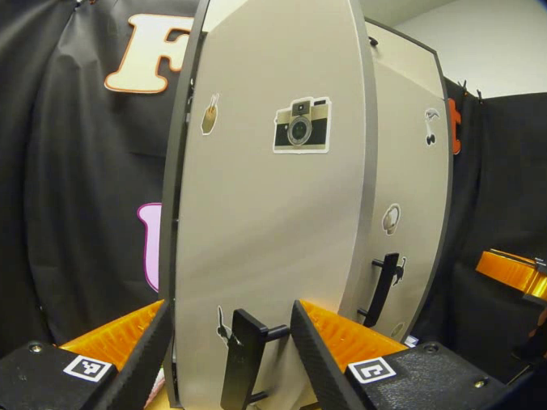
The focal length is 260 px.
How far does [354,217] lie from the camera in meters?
0.137

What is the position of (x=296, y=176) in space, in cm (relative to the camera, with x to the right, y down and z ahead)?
(1.5, -2.1, 16.9)

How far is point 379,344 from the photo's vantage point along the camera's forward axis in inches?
3.74

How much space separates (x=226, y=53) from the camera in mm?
240

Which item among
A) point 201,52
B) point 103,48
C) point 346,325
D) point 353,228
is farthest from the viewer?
point 103,48

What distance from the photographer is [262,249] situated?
7.50 inches

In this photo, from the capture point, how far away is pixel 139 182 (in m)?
0.546

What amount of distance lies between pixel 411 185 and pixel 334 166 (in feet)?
1.052

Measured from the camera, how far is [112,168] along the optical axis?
515 mm

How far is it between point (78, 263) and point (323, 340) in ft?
2.100

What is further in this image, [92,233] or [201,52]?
[92,233]

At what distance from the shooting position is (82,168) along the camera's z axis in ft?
1.554

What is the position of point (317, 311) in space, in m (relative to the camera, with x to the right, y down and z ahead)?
(0.027, 0.070, 0.138)

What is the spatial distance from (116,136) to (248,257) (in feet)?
1.695

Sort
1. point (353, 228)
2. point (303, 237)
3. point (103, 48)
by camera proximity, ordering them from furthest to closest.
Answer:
point (103, 48)
point (303, 237)
point (353, 228)

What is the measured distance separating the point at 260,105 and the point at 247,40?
0.099m

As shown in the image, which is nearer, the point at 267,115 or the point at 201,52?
the point at 267,115

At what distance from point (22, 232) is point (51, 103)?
358 mm

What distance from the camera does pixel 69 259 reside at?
1.554 feet

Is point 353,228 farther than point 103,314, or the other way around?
point 103,314

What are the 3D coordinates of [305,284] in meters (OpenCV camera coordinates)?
(0.022, 0.058, 0.159)

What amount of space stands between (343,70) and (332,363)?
0.577ft

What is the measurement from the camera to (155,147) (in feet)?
1.791
